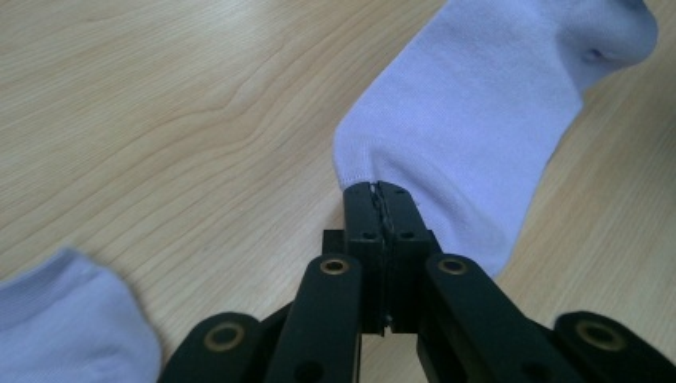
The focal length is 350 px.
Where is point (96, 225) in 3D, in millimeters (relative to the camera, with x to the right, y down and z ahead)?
(-111, 16, 157)

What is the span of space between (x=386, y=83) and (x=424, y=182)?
0.04 meters

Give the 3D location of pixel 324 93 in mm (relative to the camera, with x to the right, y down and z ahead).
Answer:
(-8, -58, 203)

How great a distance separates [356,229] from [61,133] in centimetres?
18.0

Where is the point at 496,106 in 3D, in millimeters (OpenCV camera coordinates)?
(66, -36, 144)

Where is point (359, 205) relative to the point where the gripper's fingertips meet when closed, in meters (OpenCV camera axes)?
(-0.004, -0.004, -0.024)

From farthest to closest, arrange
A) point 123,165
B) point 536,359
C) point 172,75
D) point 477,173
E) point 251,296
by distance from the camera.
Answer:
1. point 172,75
2. point 123,165
3. point 251,296
4. point 477,173
5. point 536,359

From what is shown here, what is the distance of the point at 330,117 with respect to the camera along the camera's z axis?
0.643ft

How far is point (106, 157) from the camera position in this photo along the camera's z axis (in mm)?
173

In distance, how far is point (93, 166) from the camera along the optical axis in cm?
17.0

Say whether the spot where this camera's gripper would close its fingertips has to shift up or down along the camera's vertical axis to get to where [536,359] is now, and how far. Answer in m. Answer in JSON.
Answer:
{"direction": "down", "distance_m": 0.016}

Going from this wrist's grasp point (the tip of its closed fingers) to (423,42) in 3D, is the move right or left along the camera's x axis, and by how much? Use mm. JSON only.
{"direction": "right", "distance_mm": 25}

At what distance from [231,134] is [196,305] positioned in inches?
3.46

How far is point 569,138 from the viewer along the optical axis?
20.3cm

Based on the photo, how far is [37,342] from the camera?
12.5 cm

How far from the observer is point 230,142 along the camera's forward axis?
18.3cm

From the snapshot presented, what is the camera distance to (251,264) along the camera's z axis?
0.16 metres

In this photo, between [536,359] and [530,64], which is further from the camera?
[530,64]

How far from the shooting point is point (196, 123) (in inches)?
7.34

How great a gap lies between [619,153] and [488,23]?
12.8 cm

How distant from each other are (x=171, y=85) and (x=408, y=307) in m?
0.18

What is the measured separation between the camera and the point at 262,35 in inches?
8.66

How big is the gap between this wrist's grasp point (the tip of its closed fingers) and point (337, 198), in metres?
0.06

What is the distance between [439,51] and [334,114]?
7.3cm

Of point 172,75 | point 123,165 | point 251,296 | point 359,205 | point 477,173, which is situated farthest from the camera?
point 172,75

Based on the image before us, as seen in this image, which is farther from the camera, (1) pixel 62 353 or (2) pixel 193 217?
(2) pixel 193 217
